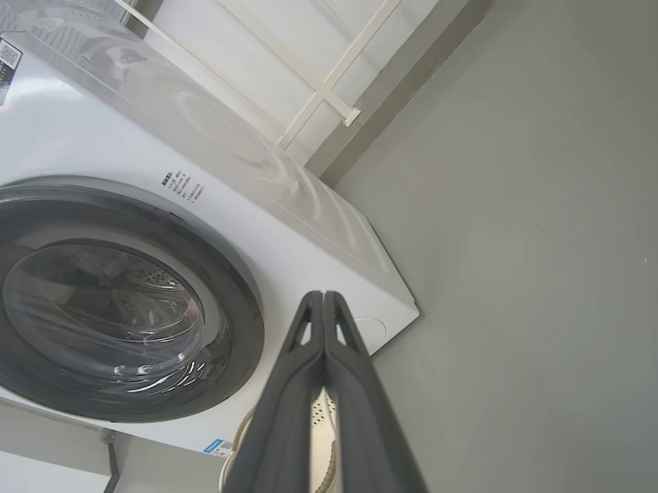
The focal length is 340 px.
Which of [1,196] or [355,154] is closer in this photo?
[1,196]

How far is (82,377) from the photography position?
1.795 ft

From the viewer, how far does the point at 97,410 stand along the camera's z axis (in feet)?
1.83

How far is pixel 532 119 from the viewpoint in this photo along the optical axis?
0.65 m

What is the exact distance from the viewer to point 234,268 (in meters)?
0.45

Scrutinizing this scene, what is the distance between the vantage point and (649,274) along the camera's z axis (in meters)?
0.38

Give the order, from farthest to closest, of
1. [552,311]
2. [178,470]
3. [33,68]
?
[178,470] > [552,311] > [33,68]

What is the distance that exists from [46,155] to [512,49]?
38.19 inches

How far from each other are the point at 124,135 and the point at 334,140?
0.89 metres

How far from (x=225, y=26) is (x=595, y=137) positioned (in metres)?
1.01

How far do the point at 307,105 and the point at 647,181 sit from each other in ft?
2.95

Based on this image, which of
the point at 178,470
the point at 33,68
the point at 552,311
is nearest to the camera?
the point at 33,68

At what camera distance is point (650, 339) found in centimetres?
35.2

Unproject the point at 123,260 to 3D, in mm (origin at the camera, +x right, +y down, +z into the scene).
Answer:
(-288, 20, 458)

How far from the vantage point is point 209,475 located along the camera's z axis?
88.0 cm

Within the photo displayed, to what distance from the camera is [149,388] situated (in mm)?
568

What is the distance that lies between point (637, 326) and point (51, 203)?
0.66 meters

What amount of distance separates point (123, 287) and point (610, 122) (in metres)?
0.78

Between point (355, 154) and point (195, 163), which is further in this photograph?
point (355, 154)

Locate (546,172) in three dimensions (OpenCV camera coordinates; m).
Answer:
(0.358, -0.122, 0.563)

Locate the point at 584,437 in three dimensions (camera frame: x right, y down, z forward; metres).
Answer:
(0.266, 0.200, 0.352)

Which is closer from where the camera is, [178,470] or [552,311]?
[552,311]

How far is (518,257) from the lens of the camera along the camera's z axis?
52.4 cm
